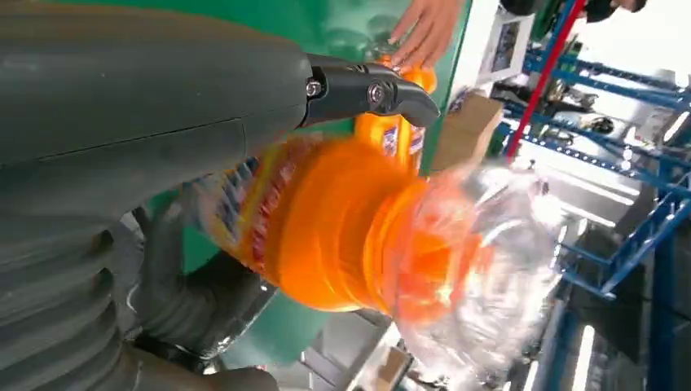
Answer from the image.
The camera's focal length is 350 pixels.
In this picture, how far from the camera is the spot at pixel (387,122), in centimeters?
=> 47 centimeters
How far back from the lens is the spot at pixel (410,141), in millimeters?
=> 585 millimeters
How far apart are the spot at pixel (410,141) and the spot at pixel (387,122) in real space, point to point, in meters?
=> 0.12 meters
